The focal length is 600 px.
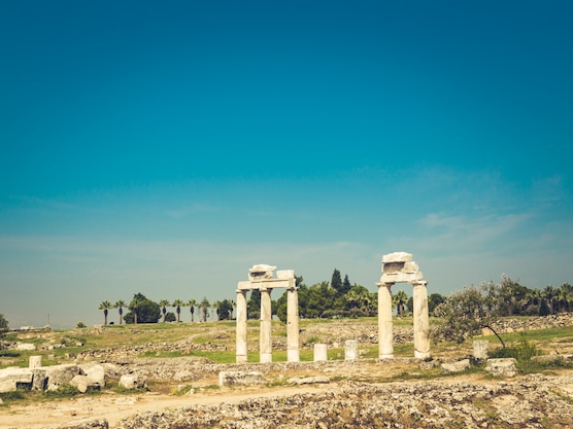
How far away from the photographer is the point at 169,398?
27.6 metres

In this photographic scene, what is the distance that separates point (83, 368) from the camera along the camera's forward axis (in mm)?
32828

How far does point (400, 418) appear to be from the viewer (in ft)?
68.7

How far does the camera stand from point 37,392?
92.7 feet

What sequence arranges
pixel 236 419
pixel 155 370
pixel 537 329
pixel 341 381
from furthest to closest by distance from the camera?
pixel 537 329
pixel 155 370
pixel 341 381
pixel 236 419

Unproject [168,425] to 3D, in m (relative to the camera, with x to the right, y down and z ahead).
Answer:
(-3.70, 6.63, 18.69)

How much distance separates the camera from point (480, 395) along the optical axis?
2360 cm

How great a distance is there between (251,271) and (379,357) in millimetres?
11855

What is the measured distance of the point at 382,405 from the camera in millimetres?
21492

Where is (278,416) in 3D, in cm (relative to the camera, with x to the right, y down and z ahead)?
(-26, 687, 2032)

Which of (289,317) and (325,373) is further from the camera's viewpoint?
(289,317)

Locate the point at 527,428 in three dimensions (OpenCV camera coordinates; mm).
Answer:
(8624, 7690, 21572)

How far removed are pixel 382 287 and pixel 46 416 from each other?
2612 cm

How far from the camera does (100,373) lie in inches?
1196

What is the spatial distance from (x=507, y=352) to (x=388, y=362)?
751 centimetres

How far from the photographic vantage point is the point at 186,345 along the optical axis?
61561mm

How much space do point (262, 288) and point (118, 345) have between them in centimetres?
2977

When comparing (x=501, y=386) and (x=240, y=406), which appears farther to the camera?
(x=501, y=386)

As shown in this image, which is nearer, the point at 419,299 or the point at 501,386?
the point at 501,386

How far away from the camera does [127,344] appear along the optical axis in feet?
229

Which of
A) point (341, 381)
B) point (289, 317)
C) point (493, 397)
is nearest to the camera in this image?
point (493, 397)

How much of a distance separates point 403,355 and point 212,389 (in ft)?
65.5

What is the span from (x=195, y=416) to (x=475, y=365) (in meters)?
20.8
